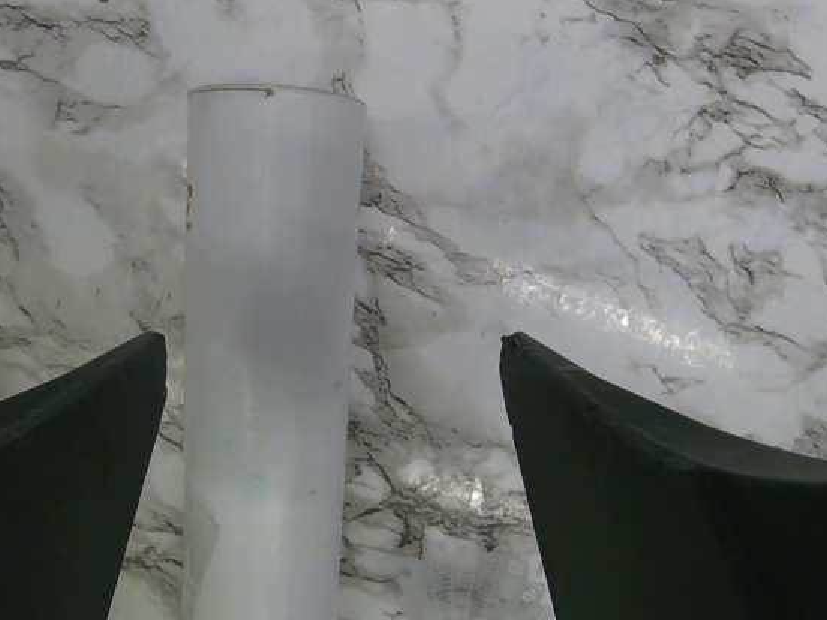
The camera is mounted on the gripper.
> Someone faces the lens and wants the small white feathered shuttlecock near (460, 581). Starting from the white tube near (273, 149), which way should they reach, their right or left?
left
> To carry something from the small white feathered shuttlecock near (460, 581) over to the white tube near (273, 149), which direction in the camera image does the arm travel, left or right?
left
> Were both items moved onto the same ray from the camera without changing their distances, which would be the occluder, the white tube near (273, 149) or the small white feathered shuttlecock near (460, 581)?
the white tube
